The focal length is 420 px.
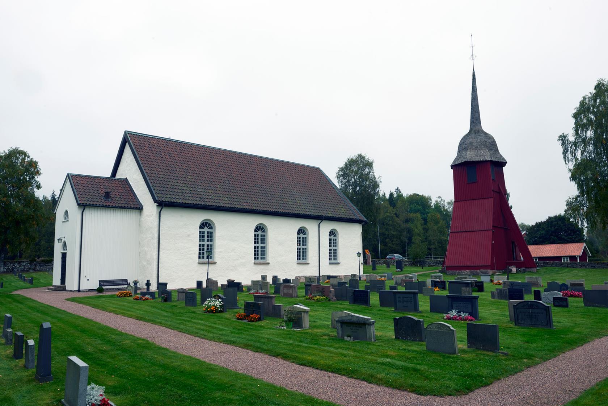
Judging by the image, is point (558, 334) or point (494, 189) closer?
point (558, 334)

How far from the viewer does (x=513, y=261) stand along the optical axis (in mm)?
35438

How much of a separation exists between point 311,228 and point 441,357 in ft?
74.0

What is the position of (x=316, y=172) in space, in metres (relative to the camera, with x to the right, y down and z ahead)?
(1.07, -2.72, 37.28)

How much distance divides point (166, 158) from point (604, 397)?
24771mm

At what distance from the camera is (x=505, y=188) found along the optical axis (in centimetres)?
3700

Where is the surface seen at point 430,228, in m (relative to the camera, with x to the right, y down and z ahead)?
(22.16, 4.42, 74.44)

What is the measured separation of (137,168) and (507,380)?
22.8m

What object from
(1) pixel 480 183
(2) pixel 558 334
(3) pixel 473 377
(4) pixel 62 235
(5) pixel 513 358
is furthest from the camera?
(1) pixel 480 183

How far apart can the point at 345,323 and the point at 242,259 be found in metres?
16.9

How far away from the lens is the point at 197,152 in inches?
1145

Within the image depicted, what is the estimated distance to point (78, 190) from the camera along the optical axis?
23203 millimetres

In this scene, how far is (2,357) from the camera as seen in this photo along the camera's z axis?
9023 mm

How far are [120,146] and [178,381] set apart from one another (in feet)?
73.5

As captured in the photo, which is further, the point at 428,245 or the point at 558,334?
the point at 428,245

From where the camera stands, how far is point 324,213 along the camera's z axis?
3203 centimetres

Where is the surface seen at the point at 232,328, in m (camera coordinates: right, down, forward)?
(-2.09, 3.64, 12.33)

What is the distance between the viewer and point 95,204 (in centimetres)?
2300

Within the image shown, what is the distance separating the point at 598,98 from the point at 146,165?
34152 mm

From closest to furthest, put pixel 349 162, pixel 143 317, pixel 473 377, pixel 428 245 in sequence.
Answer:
1. pixel 473 377
2. pixel 143 317
3. pixel 349 162
4. pixel 428 245

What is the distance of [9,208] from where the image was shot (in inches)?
1662

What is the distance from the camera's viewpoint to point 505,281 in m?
21.4
